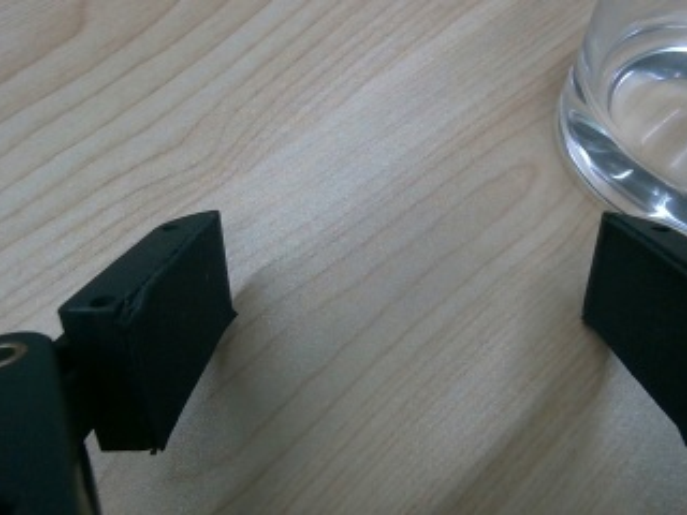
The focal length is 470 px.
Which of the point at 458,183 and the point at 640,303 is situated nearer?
the point at 640,303

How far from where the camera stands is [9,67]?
0.454 feet

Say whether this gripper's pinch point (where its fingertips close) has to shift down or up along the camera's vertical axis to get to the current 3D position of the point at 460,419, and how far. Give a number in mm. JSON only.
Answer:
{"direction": "down", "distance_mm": 38}

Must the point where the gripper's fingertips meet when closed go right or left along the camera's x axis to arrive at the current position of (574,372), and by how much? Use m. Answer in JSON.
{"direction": "right", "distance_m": 0.036}

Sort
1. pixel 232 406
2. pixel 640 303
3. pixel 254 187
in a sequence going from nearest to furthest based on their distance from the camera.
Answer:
1. pixel 640 303
2. pixel 232 406
3. pixel 254 187

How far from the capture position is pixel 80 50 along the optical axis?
14.0cm

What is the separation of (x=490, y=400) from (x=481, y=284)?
0.084ft

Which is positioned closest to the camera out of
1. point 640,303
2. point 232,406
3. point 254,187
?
point 640,303

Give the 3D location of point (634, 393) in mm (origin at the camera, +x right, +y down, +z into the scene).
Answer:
(62, 29, 94)

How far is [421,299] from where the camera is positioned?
10.4cm

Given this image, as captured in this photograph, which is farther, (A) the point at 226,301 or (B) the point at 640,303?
(A) the point at 226,301

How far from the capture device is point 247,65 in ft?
0.44

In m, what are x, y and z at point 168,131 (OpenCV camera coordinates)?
(-0.046, -0.033, 0.126)

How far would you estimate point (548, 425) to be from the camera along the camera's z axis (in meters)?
0.09

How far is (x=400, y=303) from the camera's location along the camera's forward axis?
0.10 meters

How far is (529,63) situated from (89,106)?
0.12 metres

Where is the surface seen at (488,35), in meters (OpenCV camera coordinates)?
(0.043, -0.066, 0.136)

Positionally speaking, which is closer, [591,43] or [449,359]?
[449,359]

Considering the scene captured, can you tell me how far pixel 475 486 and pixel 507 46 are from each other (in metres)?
0.12

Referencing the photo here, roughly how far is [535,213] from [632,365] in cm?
4.4

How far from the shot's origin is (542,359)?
9.7 centimetres

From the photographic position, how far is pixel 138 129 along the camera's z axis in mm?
127

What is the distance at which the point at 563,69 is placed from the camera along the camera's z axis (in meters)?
0.13

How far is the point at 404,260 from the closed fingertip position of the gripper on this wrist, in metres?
0.006

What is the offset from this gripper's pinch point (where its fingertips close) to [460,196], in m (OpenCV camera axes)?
(0.016, -0.011, 0.007)

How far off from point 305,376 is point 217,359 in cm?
1.9

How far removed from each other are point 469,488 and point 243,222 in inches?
3.00
